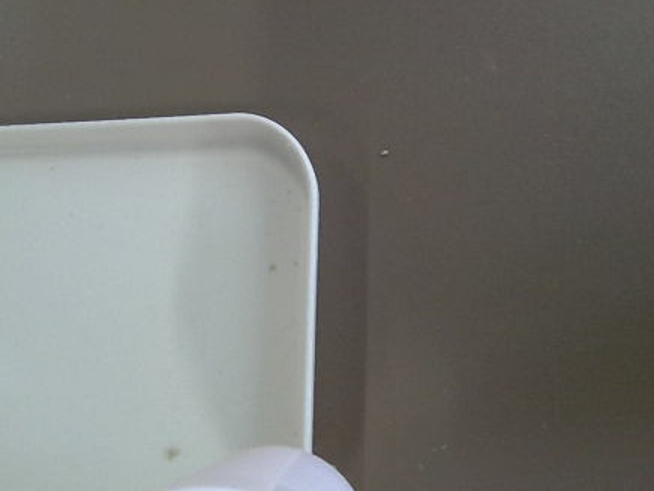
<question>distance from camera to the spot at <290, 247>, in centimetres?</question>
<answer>27.4 centimetres</answer>
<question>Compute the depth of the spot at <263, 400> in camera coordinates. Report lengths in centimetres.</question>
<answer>27.2 centimetres</answer>
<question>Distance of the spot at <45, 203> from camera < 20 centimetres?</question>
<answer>no</answer>
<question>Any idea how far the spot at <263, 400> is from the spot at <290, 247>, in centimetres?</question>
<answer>6.1 centimetres</answer>
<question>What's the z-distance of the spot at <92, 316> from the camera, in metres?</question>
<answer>0.299 metres</answer>
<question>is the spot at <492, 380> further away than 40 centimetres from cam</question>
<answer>no</answer>
